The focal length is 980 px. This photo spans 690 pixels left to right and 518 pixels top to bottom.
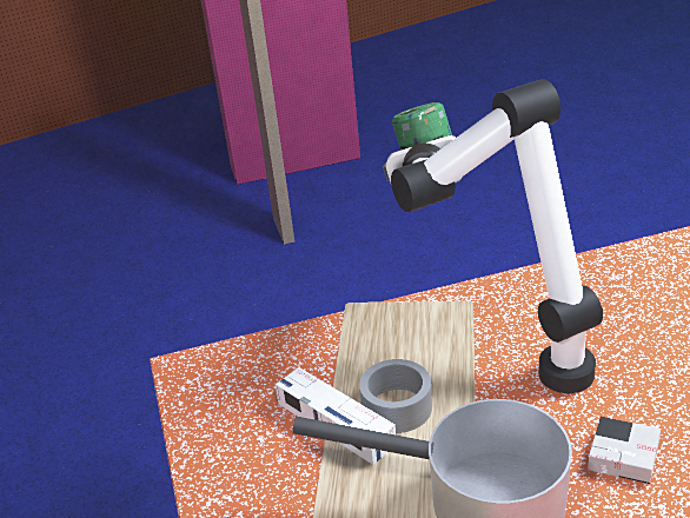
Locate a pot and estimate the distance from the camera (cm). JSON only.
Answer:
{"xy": [484, 467], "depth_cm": 126.0}

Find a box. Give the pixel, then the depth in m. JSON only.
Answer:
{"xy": [330, 407], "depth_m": 1.327}

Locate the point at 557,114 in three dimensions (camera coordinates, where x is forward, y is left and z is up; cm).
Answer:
(125.5, -27.3, 18.5)

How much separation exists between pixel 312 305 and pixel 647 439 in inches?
61.09

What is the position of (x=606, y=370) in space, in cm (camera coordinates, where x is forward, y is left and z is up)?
(139.9, -37.7, -16.0)

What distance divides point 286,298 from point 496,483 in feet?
5.15

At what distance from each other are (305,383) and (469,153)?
393 millimetres

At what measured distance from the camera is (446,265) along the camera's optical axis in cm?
281.8

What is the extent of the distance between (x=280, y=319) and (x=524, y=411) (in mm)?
1508

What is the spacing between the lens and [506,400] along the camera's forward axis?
4.031ft

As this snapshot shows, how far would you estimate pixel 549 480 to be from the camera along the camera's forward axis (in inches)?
48.53

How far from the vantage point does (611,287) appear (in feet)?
5.10

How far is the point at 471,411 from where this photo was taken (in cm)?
123.6

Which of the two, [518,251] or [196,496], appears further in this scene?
[518,251]

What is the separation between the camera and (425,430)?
4.367ft

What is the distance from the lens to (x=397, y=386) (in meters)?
1.40

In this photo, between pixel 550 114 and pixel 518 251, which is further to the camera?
pixel 518 251

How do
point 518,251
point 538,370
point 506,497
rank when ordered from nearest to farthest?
point 506,497
point 538,370
point 518,251

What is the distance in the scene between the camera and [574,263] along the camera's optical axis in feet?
4.26
